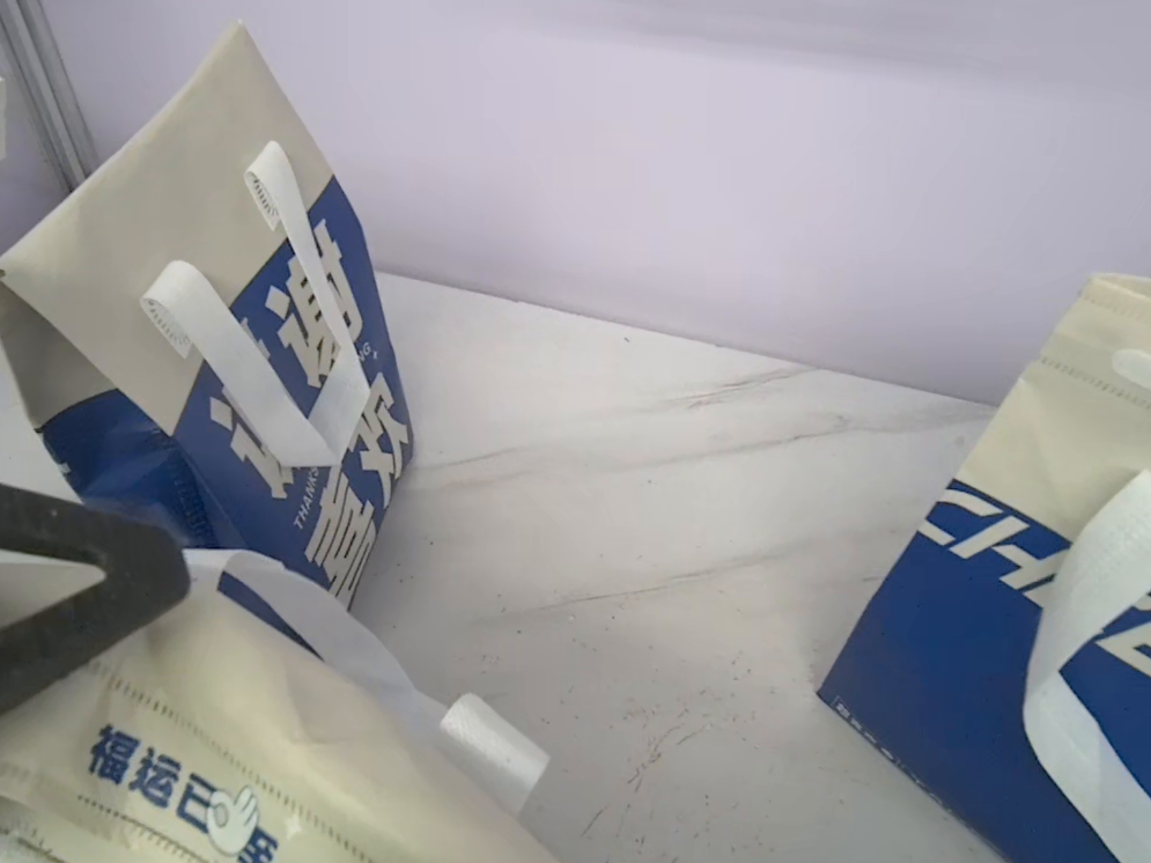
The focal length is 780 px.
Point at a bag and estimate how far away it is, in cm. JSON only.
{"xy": [194, 339], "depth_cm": 32.4}
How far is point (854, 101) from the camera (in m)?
0.50
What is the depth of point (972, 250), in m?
0.53
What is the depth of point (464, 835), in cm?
15.8
